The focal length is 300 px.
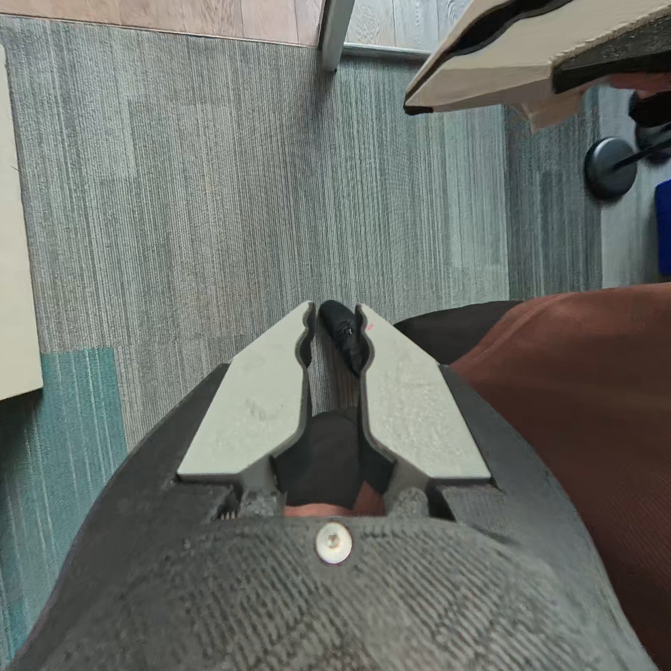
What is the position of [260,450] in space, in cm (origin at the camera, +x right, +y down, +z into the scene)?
(-1.7, 2.6, 6.9)

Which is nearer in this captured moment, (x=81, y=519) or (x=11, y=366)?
(x=11, y=366)

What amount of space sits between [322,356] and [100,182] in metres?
0.829

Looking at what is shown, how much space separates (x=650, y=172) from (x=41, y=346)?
234.1 centimetres

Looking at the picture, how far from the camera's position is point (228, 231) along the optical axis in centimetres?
94.0

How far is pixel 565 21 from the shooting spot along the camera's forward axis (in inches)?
4.07

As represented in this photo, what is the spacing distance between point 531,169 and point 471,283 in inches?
20.03

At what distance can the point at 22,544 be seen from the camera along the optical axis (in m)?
0.864

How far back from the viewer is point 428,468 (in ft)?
0.213

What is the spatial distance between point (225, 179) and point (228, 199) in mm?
62

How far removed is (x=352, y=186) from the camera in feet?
3.324

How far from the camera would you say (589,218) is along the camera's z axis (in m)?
1.222

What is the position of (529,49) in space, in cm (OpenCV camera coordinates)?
(7.2, -10.6, 11.0)

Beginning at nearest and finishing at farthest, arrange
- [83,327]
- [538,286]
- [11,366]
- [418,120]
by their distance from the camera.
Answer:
[11,366], [83,327], [418,120], [538,286]

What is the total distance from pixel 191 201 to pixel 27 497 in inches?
38.60

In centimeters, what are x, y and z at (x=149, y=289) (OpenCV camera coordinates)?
(-55.9, -13.9, 90.1)

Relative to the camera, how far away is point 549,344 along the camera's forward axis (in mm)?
211

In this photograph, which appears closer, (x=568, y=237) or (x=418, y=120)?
(x=418, y=120)

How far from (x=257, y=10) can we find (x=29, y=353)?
1203 millimetres

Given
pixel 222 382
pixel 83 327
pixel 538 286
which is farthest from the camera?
pixel 538 286

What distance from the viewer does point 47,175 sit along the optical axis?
83.0 cm

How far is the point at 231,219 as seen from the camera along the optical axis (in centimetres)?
94.0

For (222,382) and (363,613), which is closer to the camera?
(363,613)
